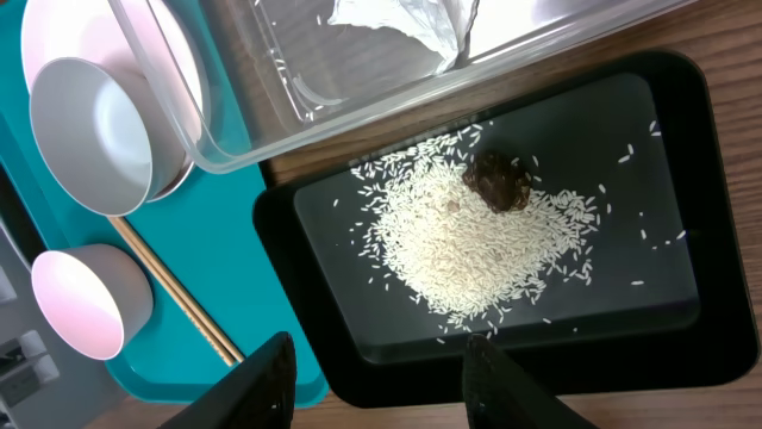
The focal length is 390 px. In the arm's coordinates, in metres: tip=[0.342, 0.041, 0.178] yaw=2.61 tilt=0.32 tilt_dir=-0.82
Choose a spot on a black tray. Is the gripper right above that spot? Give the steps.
Black tray: at (664, 335)
Going straight down, the gripper lands at: (461, 178)
Error right in the picture ≈ 0.138 m
Error up in the picture ≈ -0.093 m
Picture right, in the arm's axes = (cos(yaw), sin(yaw)) = (cos(2.61), sin(2.61)) = (-0.862, 0.507)
Picture up, in the arm's axes = (-sin(yaw), cos(yaw)) = (-0.507, -0.862)
Move = error right × picture right + error up × picture up = 0.138 × (-0.862, 0.507) + (-0.093) × (-0.507, -0.862) = (-0.072, 0.150) m
New position = tip + move = (0.342, 0.041) + (-0.072, 0.150) = (0.270, 0.191) m
Length of the move = √((-0.072)² + 0.150²) = 0.166 m
Lined up (within 0.02 m)? 0.166 ≥ 0.02, so no
